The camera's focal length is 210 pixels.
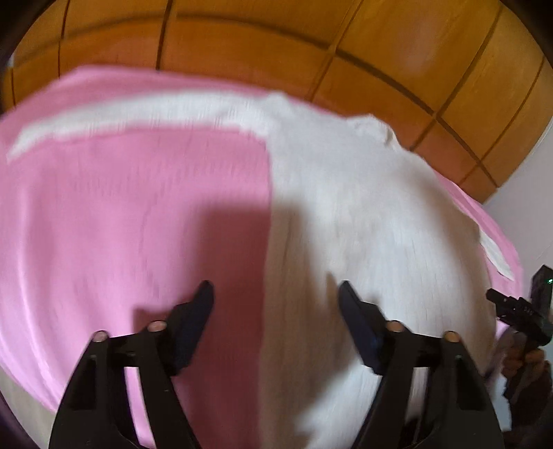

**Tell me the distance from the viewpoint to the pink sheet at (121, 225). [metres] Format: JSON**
{"value_m": 0.119}

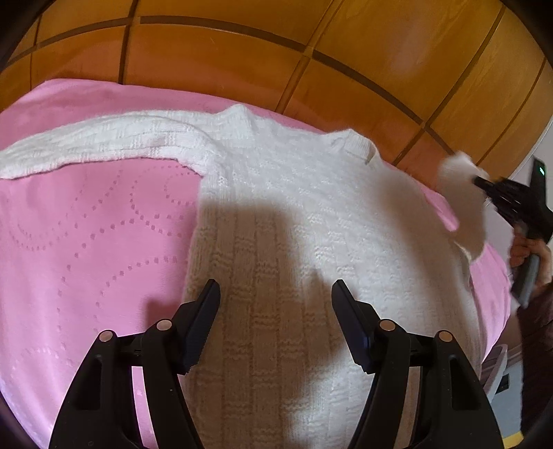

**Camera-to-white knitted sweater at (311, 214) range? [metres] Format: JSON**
{"value_m": 0.201}

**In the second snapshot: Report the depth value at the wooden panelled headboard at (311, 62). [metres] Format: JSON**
{"value_m": 0.330}

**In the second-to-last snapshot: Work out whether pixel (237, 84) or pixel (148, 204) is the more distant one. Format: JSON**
{"value": "pixel (237, 84)"}

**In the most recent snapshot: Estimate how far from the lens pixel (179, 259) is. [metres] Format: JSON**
{"value_m": 0.137}

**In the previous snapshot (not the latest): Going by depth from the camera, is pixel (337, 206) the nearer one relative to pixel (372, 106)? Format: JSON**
{"value": true}

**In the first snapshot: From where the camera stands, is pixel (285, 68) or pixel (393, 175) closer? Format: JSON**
{"value": "pixel (393, 175)"}

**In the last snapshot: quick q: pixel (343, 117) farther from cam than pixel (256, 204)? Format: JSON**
{"value": true}

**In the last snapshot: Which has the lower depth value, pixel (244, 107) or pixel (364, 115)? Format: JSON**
{"value": "pixel (244, 107)"}

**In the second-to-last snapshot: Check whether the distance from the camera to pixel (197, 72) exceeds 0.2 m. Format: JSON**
{"value": true}

